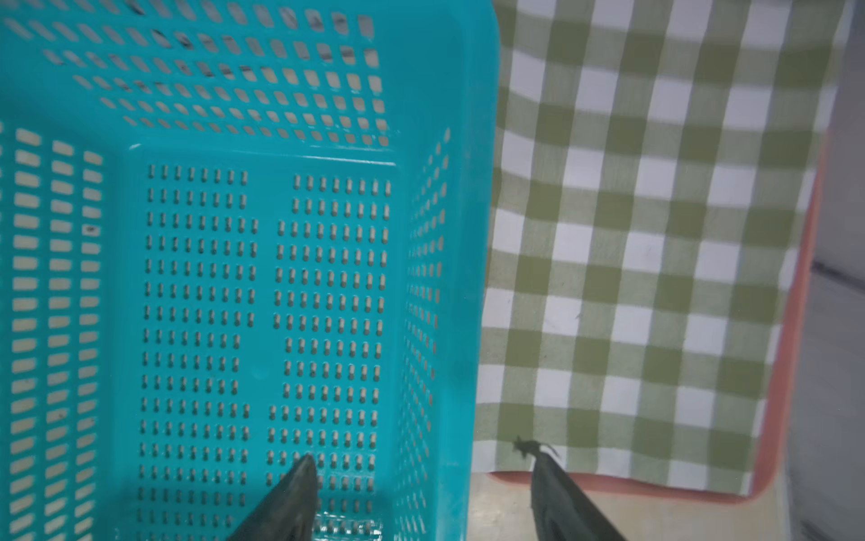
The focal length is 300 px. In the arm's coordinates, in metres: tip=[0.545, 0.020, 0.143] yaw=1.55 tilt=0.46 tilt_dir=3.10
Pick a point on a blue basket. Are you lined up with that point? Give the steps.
Blue basket: at (248, 156)
Going straight down, the gripper lands at: (428, 422)
Gap right in the picture ≈ -0.122 m
Gap up in the picture ≈ 0.131 m
Picture right, in the arm's axes = (cos(yaw), sin(yaw)) = (cos(1.55), sin(1.55)) = (0.021, 1.000)
Picture up, in the arm's axes = (-sin(yaw), cos(yaw)) = (-1.000, 0.021)
Move = gap right * picture right + gap up * picture up = -0.122 * (0.021, 1.000) + 0.131 * (-1.000, 0.021) = (-0.134, -0.119) m
New position = tip + move = (0.545, 0.020) + (-0.134, -0.119) = (0.411, -0.099) m
Distance to move = sqrt((-0.134)^2 + (-0.119)^2) = 0.179 m
Lined up (within 0.02 m)? 0.179 >= 0.02, so no
